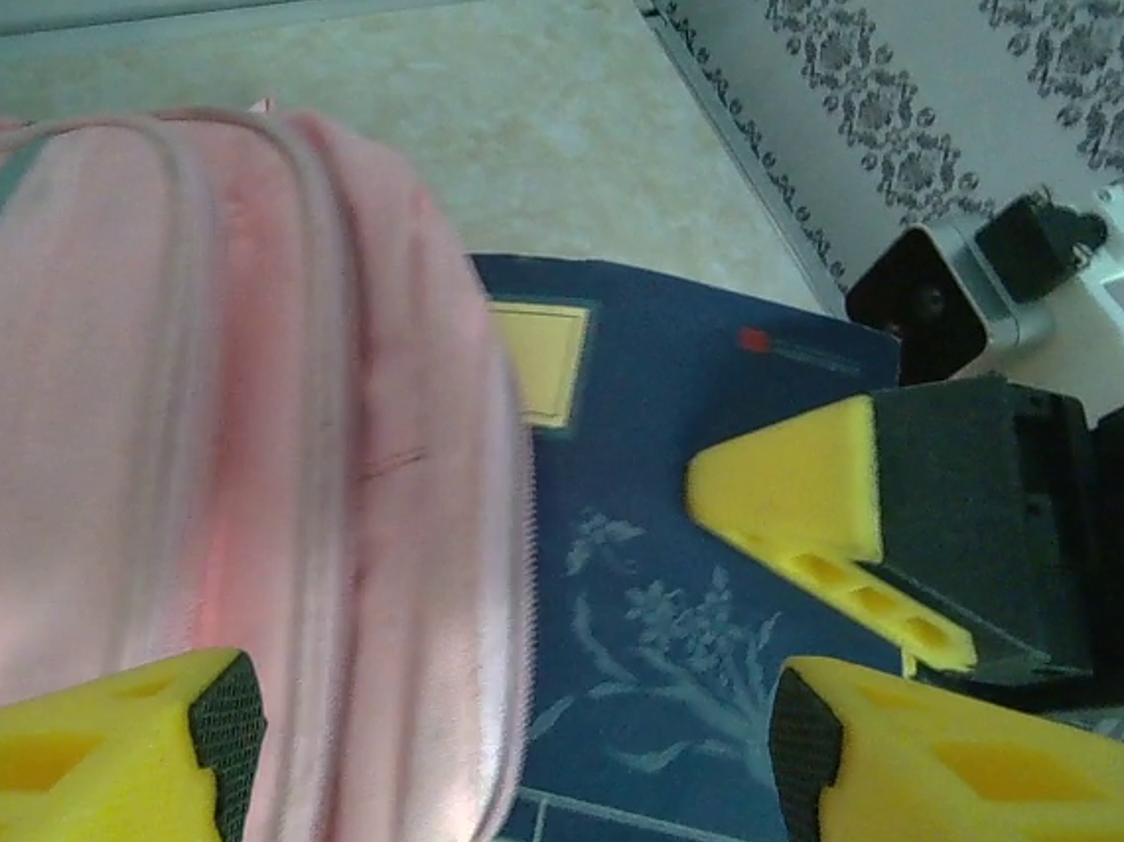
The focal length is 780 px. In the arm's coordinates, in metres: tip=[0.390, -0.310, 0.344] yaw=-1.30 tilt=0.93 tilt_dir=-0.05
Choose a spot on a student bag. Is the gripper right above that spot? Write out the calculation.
Student bag: at (188, 422)
Where the gripper would land: (388, 709)
Error right in the picture ~ -0.044 m
Error up in the picture ~ 0.053 m
Picture right, in the arm's axes = (cos(yaw), sin(yaw)) = (cos(-1.30), sin(-1.30)) = (0.267, -0.964)
Picture up, in the arm's axes = (-sin(yaw), cos(yaw)) = (0.964, 0.267)
Move = error right * picture right + error up * picture up = -0.044 * (0.267, -0.964) + 0.053 * (0.964, 0.267) = (0.039, 0.057) m
Goal = tip + move = (0.390, -0.310) + (0.039, 0.057) = (0.429, -0.253) m
Length of the move = sqrt(0.039**2 + 0.057**2) = 0.069 m
Lined up (within 0.02 m)? 0.069 >= 0.02, so no
